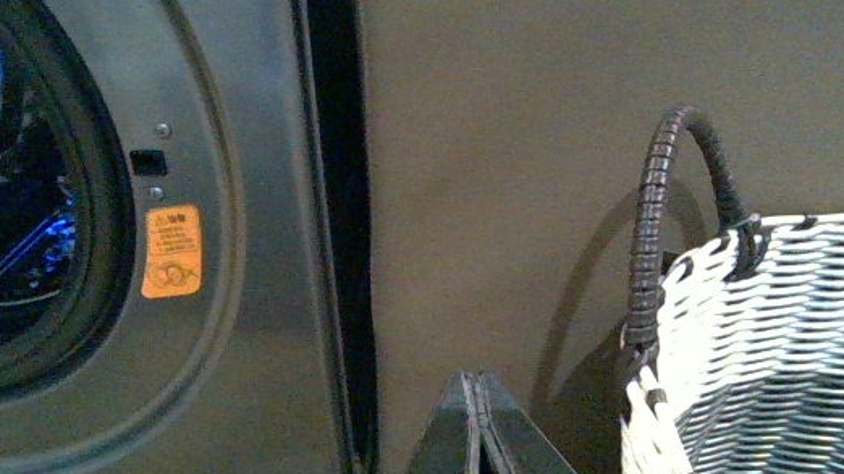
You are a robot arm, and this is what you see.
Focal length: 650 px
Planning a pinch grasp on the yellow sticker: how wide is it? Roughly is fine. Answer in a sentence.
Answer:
I'd put it at 3 centimeters.
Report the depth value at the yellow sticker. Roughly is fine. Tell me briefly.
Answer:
Maybe 38 centimeters.
